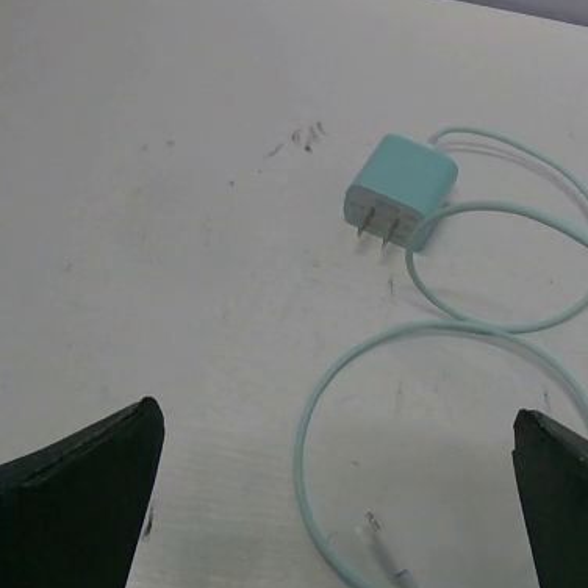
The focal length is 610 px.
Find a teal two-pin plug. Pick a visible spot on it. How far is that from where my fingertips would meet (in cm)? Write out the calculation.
Where the fingertips would meet: pixel (336, 421), depth ~ 14.9 cm
Teal two-pin plug: pixel (399, 193), depth ~ 27.7 cm
Ahead = object depth - fingertip depth = 27.7 - 14.9 = 12.8 cm
Right of the fingertips ~ 2.4 cm
Down from the fingertips ~ -8.8 cm
Total distance = sqrt(ahead**2 + right**2 + down**2) = sqrt(12.8**2 + 2.4**2 + (-8.8)**2) = 15.7 cm
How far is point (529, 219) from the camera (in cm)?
32.0
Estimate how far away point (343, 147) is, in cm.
32.8
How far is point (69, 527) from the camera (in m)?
0.104
